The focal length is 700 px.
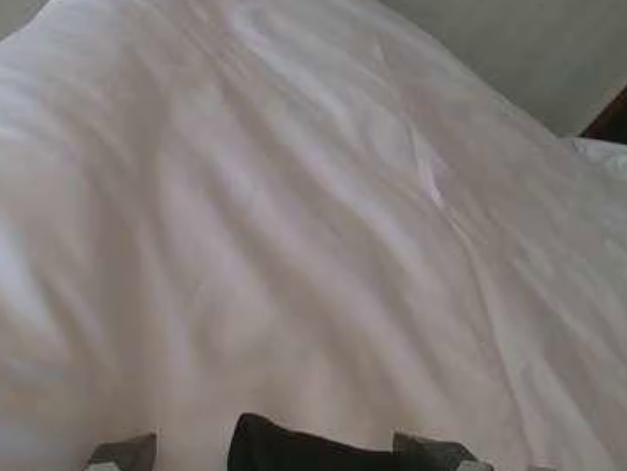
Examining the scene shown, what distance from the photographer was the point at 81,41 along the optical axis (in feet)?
1.298

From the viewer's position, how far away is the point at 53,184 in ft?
0.871

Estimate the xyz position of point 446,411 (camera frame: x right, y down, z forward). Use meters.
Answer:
(0.059, 0.079, 0.311)

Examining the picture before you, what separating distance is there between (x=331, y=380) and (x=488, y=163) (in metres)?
0.538

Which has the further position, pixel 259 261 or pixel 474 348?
pixel 474 348

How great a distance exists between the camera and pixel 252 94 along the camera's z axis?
51.1 centimetres

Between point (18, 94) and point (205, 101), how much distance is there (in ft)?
0.446

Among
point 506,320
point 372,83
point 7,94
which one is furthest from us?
point 372,83

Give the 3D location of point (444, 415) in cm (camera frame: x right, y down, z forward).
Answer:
(5.8, 8.0, 30.9)

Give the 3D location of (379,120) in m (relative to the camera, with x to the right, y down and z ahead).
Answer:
(0.055, -0.097, 0.616)

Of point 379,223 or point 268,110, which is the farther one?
point 268,110

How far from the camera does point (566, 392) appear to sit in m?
0.377

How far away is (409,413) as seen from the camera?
0.295 meters

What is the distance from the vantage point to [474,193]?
629 millimetres

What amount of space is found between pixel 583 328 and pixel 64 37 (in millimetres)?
407

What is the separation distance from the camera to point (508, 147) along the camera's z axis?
892 millimetres

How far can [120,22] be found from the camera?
17.88 inches

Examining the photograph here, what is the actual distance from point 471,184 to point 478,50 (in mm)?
2969

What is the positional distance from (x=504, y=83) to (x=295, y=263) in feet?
11.101

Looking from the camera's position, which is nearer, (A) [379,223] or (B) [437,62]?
(A) [379,223]

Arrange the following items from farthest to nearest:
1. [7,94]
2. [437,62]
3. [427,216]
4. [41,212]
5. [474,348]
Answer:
[437,62], [427,216], [474,348], [7,94], [41,212]

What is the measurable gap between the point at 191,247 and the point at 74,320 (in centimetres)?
8.8

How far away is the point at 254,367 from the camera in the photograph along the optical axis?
10.06 inches
